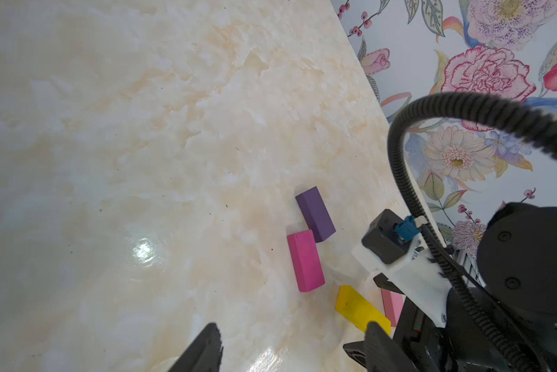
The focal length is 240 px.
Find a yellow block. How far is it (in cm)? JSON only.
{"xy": [352, 305], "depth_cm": 28.3}
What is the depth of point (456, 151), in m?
0.526
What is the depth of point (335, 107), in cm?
40.3
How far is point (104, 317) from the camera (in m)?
0.162
